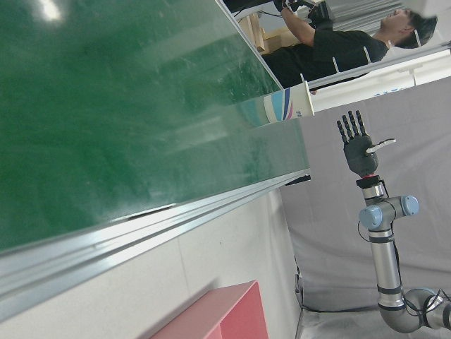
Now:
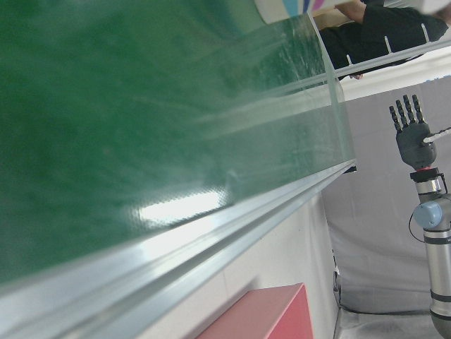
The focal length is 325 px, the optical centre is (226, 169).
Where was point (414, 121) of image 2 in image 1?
[358, 133]
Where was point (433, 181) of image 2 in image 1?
[376, 187]
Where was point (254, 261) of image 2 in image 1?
[214, 264]
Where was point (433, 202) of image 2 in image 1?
[375, 205]
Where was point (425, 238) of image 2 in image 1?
[370, 238]
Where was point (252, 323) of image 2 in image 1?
[209, 314]
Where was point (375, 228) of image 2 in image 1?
[331, 232]
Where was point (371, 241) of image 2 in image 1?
[328, 244]
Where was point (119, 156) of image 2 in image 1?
[100, 183]
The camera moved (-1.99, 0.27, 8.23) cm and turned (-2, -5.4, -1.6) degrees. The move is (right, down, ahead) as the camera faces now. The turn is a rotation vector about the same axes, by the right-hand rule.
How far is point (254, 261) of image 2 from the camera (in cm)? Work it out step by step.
In image 1: (214, 264)
Lens distortion: small
With the camera's turn undone = (214, 264) rotated by (2, 5.4, 1.6) degrees = (242, 252)
Shift in x = 242 − 254 = -12 px
Pixels from centre = 242 − 226 = 16 px
Depth = (focal length × move right − pixels from centre × move ahead) / shift = (325 × (-1.99) − 16 × 8.23) / (-12) = (-646.75 − 131.68) / (-12) = -778.43 / (-12) = 64.9 cm
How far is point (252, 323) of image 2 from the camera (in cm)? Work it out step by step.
In image 1: (209, 314)
Lens distortion: small
With the camera's turn undone = (209, 314) rotated by (2, 5.4, 1.6) degrees = (236, 300)
Shift in y = 300 − 323 = -23 px
Pixels from centre = 300 − 169 = 131 px
Depth = (focal length × move down − pixels from centre × move ahead) / shift = (325 × 0.27 − 131 × 8.23) / (-23) = (87.75 − 1078.13) / (-23) = -990.38 / (-23) = 43.1 cm
